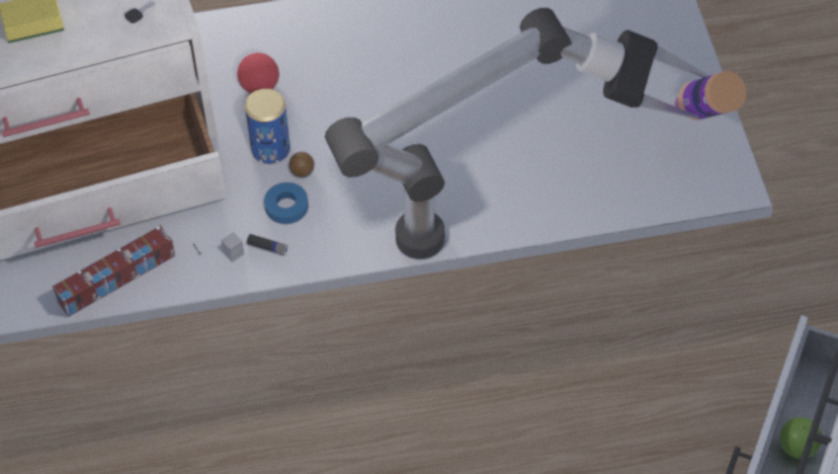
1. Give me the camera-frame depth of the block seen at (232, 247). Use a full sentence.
The depth of the block seen at (232, 247) is 2.92 m.
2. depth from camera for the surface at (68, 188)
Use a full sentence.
The depth of the surface at (68, 188) is 3.02 m.
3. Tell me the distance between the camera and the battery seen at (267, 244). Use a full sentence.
The z-distance from the camera to the battery seen at (267, 244) is 2.95 m.
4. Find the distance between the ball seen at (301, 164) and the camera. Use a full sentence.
Relative to the camera, the ball seen at (301, 164) sits at a depth of 3.01 m.
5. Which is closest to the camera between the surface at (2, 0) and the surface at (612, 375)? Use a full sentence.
Between the surface at (612, 375) and the surface at (2, 0), the nearer to the camera turns out to be the surface at (2, 0).
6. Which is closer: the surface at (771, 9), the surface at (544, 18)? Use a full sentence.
Comparing how far the surface at (771, 9) and the surface at (544, 18) are from the camera, the nearer is the surface at (544, 18).
